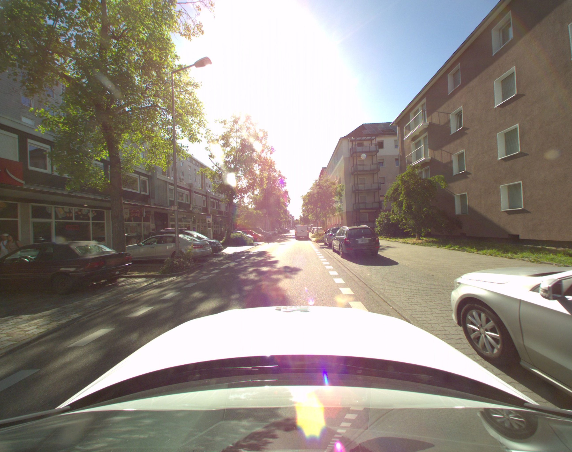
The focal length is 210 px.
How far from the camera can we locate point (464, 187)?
13989 millimetres

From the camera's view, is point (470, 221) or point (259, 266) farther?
point (470, 221)

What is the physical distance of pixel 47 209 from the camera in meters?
11.9

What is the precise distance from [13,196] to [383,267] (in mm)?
16375

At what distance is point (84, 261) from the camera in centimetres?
592

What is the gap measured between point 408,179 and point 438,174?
130 inches

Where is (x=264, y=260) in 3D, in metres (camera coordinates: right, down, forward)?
(-1.27, 1.73, 10.58)

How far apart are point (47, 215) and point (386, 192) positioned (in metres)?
22.1

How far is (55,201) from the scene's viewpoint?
11.6m

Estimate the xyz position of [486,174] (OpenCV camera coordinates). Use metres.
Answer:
(11.28, -2.85, 12.26)

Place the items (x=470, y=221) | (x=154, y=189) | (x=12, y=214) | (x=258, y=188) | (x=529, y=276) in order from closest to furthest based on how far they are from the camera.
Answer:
(x=529, y=276)
(x=12, y=214)
(x=470, y=221)
(x=154, y=189)
(x=258, y=188)

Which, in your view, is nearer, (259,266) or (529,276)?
(529,276)

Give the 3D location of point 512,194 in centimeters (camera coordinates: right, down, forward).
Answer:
(1165, -156, 1120)

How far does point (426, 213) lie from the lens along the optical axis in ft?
54.0

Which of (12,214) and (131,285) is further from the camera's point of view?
(12,214)

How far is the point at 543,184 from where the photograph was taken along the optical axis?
31.1ft

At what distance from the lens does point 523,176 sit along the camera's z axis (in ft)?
33.8

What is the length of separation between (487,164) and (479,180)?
99cm

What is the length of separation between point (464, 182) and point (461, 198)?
4.02 ft

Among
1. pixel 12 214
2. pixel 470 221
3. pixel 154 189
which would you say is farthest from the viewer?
pixel 154 189

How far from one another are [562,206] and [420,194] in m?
6.12

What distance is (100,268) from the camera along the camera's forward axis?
615cm

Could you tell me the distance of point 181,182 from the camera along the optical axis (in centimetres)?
2696
